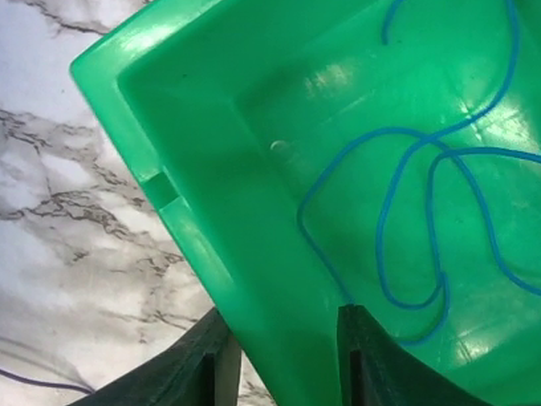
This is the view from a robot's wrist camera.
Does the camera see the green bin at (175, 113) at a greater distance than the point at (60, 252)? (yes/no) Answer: no
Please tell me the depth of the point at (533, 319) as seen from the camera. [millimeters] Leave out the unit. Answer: 178
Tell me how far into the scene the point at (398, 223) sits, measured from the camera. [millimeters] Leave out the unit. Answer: 185
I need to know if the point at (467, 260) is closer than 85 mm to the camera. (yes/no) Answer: no
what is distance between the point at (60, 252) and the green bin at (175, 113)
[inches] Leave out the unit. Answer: 4.5
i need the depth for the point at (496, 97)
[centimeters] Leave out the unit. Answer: 17.2
